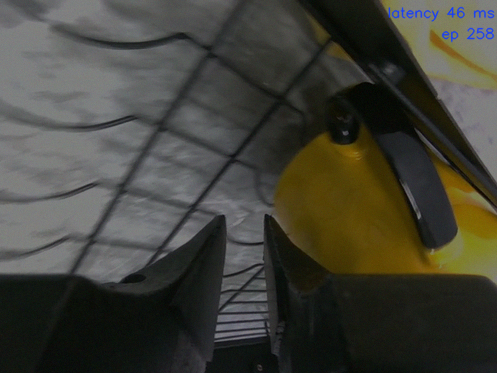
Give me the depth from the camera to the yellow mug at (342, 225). Roughly 125 millimeters from the viewpoint.
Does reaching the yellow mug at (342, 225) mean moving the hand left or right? Confirmed: right.
